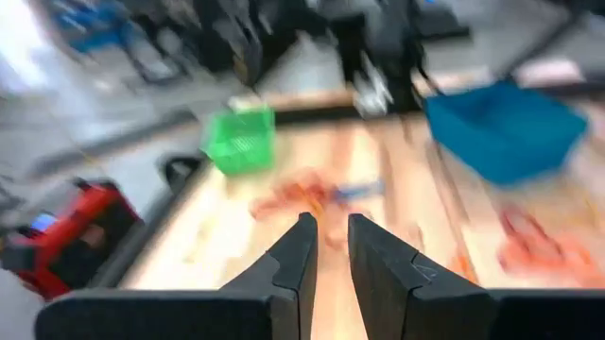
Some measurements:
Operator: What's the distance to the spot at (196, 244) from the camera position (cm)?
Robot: 41.0 centimeters.
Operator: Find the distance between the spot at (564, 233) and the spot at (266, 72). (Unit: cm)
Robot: 36.9 centimeters.
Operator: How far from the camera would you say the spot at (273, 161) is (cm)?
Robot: 54.1 centimeters.
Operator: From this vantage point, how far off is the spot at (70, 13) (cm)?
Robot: 459.2 centimeters.
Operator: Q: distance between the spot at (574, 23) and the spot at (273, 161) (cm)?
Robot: 50.8 centimeters.
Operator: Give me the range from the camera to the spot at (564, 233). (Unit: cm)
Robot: 32.0 centimeters.
